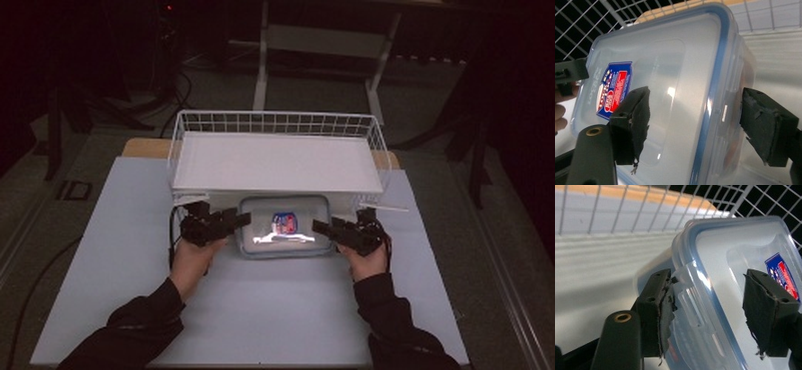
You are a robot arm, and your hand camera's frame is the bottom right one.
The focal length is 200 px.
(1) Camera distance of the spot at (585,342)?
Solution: 0.131 meters.
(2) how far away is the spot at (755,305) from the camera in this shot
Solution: 0.083 meters.
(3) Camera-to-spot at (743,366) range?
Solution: 0.083 meters.
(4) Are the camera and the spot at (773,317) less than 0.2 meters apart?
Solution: Yep.
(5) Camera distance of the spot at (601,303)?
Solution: 0.156 meters.
